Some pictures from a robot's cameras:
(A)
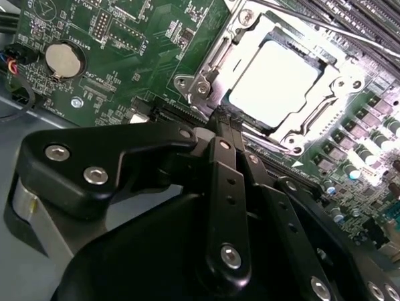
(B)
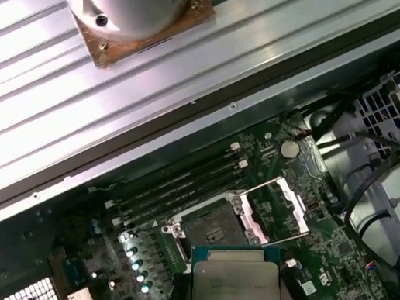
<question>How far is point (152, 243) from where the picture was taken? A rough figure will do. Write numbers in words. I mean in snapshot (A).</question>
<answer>seven centimetres</answer>
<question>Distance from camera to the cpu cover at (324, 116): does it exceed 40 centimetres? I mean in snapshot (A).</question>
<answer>no</answer>
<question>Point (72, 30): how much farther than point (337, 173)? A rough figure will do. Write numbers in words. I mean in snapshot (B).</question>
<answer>five centimetres</answer>
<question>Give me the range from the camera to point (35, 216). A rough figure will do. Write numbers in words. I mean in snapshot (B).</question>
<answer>twenty-seven centimetres</answer>
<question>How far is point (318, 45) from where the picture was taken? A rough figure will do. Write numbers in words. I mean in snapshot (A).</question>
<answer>fifteen centimetres</answer>
